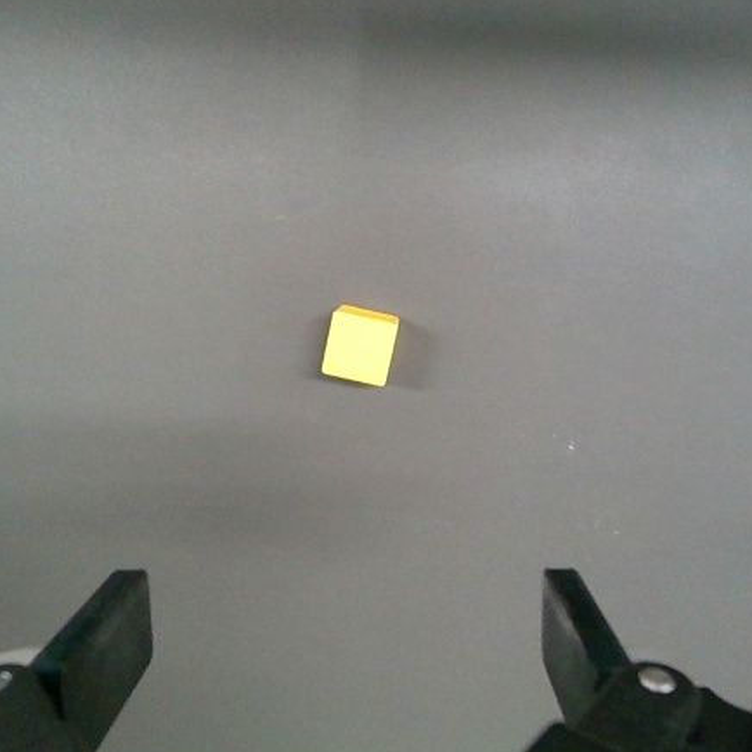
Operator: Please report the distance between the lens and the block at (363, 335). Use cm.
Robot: 51.1
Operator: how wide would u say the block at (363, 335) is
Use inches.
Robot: 1.9
